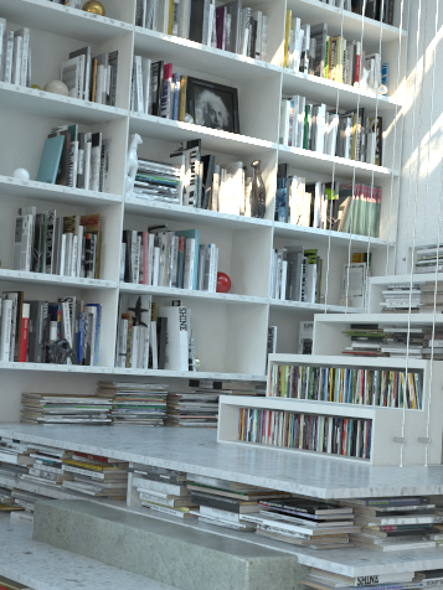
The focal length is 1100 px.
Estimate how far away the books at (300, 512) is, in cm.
302.8
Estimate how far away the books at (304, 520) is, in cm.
303.0
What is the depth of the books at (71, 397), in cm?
479.6
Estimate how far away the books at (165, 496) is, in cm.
347.1
